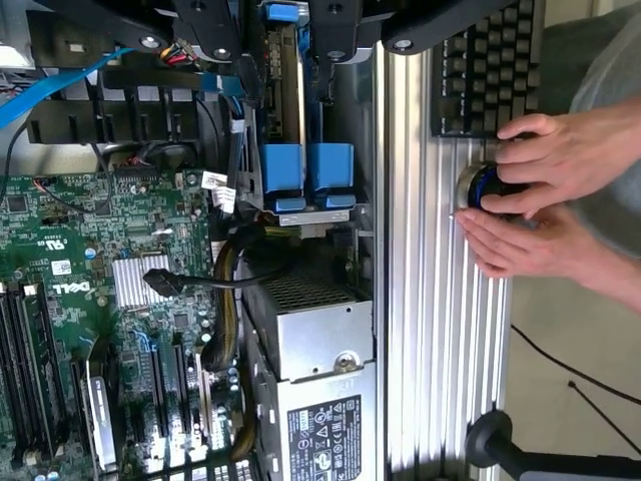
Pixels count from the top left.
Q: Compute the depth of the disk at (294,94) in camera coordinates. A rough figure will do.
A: It's roughly 0.23 m from the lens.
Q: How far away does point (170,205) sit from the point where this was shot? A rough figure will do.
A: Its depth is about 0.34 m.
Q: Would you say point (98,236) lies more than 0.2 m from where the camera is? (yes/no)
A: yes
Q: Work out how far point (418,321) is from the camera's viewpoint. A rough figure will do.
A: I'd estimate 0.48 m.
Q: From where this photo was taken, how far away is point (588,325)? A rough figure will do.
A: I'd estimate 1.78 m.
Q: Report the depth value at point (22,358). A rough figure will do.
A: Roughly 0.31 m.
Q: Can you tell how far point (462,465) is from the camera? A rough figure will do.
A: Estimated at 0.54 m.
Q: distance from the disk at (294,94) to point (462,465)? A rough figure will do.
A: Approximately 0.55 m.
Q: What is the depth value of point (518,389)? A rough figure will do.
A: Point (518,389) sits about 1.74 m away.
